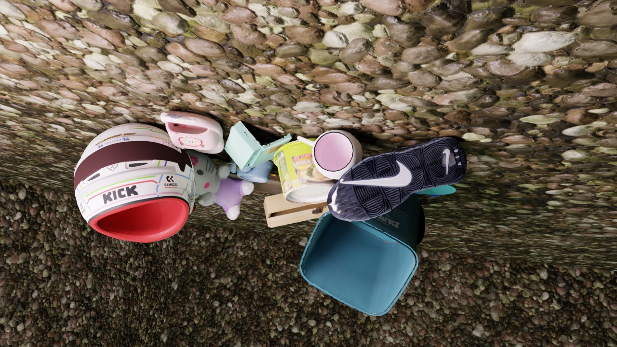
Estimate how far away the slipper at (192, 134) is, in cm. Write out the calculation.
Edge pixels: (160, 118), (222, 130)
True size across the line of sight ≈ 12.8 cm
Size in the image = √((222 − 160)² + (130 − 118)²) = 63 px
Focal length ≈ 440 px
Depth = focal length × true size / size in the image = 440 × 12.8 / 63 = 89.4 cm
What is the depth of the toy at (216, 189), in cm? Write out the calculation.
Edge pixels: (186, 151), (254, 185)
True size across the line of sight ≈ 19.6 cm
Size in the image = √((254 − 186)² + (185 − 151)²) = 76 px
Depth = focal length × true size / size in the image = 440 × 19.6 / 76 = 113.5 cm
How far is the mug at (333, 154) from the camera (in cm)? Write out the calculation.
Edge pixels: (298, 139), (357, 140)
True size across the line of sight ≈ 10.9 cm
Size in the image = √((357 − 298)² + (140 − 139)²) = 59 px
Depth = focal length × true size / size in the image = 440 × 10.9 / 59 = 81.3 cm
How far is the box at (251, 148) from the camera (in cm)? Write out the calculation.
Edge pixels: (231, 127), (288, 142)
True size across the line of sight ≈ 12.4 cm
Size in the image = √((288 − 231)² + (142 − 127)²) = 59 px
Depth = focal length × true size / size in the image = 440 × 12.4 / 59 = 92.5 cm
